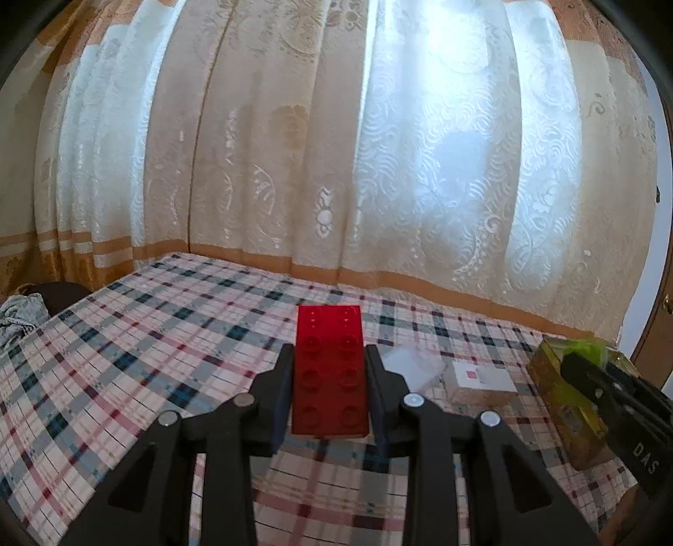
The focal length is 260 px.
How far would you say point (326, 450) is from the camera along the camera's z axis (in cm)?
16.4

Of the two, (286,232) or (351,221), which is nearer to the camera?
(351,221)

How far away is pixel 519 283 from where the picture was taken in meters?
0.370

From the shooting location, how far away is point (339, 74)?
28.4 centimetres

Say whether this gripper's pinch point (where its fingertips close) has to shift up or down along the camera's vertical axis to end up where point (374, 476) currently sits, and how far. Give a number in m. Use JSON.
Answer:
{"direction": "down", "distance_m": 0.101}

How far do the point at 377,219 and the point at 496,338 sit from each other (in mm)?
276

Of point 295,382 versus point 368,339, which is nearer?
point 295,382

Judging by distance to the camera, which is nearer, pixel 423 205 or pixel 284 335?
pixel 284 335

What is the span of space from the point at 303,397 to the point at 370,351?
3.6 centimetres

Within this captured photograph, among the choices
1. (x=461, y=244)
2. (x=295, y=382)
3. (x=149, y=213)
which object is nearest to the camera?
(x=295, y=382)

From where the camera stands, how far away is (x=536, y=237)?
32.6 cm

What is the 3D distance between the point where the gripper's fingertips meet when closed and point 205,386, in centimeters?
14.0

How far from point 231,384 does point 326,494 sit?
12.7cm

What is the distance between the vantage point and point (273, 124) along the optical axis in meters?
0.349

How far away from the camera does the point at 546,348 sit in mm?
245

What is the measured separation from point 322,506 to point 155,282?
390 mm

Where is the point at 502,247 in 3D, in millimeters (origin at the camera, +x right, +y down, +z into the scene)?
(286, -67, 350)

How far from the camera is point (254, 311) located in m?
0.329

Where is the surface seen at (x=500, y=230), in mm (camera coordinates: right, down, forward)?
(273, -91, 335)

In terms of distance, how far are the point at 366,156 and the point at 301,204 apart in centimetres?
12.8

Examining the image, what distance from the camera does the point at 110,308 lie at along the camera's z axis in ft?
0.854

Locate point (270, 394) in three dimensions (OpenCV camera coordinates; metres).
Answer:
(-0.020, 0.037, 0.083)

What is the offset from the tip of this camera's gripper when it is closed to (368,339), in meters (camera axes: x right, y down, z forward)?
(0.048, 0.029, 0.179)

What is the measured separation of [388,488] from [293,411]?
0.377 feet

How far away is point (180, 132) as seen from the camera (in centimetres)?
35.9

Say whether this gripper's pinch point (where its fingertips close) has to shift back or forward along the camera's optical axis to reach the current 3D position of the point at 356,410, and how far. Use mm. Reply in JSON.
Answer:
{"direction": "back", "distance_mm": 36}

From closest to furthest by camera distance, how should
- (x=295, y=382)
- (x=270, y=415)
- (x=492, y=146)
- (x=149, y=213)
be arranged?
1. (x=270, y=415)
2. (x=295, y=382)
3. (x=492, y=146)
4. (x=149, y=213)
